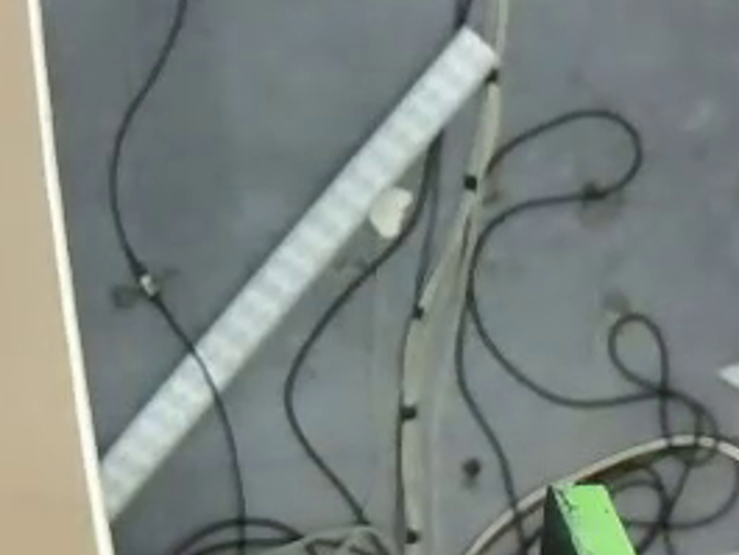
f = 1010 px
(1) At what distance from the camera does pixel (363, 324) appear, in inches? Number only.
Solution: 52.6
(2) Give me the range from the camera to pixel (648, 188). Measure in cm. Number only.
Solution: 140.0
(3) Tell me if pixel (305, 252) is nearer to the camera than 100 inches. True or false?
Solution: True.
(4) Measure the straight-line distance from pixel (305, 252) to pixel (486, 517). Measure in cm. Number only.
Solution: 45.4
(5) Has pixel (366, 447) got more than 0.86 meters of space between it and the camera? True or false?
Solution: True.
